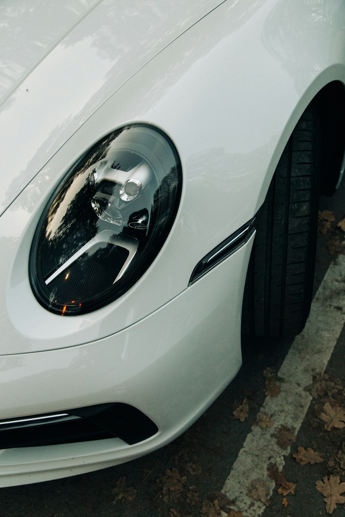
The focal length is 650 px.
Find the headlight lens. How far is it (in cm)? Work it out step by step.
Pixel: (105, 221)
Opposite edges: (49, 309), (161, 134)
Span in pixels = sqrt((161 - 49)^2 + (309 - 134)^2) = 208 px
Physical span ≈ 33.5 cm
Distance from the camera = focal length * physical span / span in pixels = 650 * 33.5 / 208 = 104.7 cm
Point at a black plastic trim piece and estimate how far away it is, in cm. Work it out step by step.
Pixel: (223, 250)
Opposite edges: (188, 284), (254, 223)
Span in pixels = sqrt((254 - 188)^2 + (284 - 223)^2) = 90 px
Physical span ≈ 14.9 cm
Distance from the camera = focal length * physical span / span in pixels = 650 * 14.9 / 90 = 107.6 cm
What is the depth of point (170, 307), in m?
1.048
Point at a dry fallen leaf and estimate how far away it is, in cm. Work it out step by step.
Pixel: (171, 484)
Opposite edges: (171, 500), (173, 468)
Span in pixels = sqrt((173 - 171)^2 + (500 - 468)^2) = 32 px
Physical span ≈ 6.6 cm
Distance from the camera = focal length * physical span / span in pixels = 650 * 6.6 / 32 = 134.1 cm
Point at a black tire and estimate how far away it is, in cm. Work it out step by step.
Pixel: (285, 238)
Opposite edges: (269, 335), (310, 106)
Span in pixels = sqrt((310 - 269)^2 + (335 - 106)^2) = 233 px
Physical span ≈ 46.2 cm
Distance from the camera = focal length * physical span / span in pixels = 650 * 46.2 / 233 = 128.9 cm
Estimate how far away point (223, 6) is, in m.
1.166
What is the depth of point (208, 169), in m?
1.058
